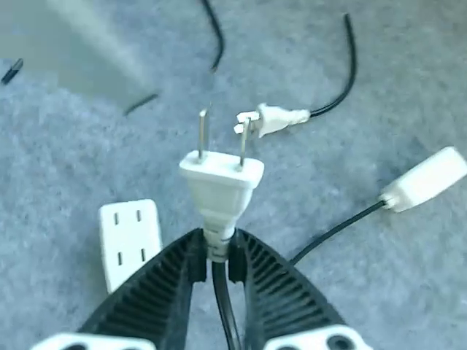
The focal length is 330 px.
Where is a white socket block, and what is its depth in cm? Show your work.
Position in the image: (130, 240)
Edges: (101, 249), (161, 241)
Size in pixels = √((161 − 101)² + (249 − 241)²) = 61 px
Actual size ≈ 3.1 cm
Depth = focal length × actual size ÷ size in pixels = 330 × 3.1 ÷ 61 = 16.8 cm
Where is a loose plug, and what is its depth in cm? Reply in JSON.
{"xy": [273, 119], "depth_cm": 21.8}
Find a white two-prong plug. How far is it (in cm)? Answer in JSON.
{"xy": [221, 182], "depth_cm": 9.5}
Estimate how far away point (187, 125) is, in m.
0.225
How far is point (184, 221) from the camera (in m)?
0.201
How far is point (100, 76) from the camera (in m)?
0.231
